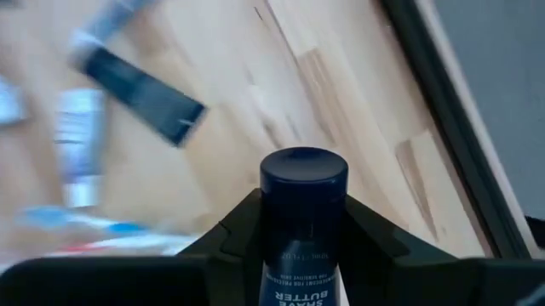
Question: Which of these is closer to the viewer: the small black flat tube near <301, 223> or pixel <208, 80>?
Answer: small black flat tube near <301, 223>

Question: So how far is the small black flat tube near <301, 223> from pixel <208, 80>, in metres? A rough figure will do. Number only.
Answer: 0.21

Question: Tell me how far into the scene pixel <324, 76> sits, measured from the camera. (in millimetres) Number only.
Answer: 266

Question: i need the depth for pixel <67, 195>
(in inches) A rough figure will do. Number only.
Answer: 10

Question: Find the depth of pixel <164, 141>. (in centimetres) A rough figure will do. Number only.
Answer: 26

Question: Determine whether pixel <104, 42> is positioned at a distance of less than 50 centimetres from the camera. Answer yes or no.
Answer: yes

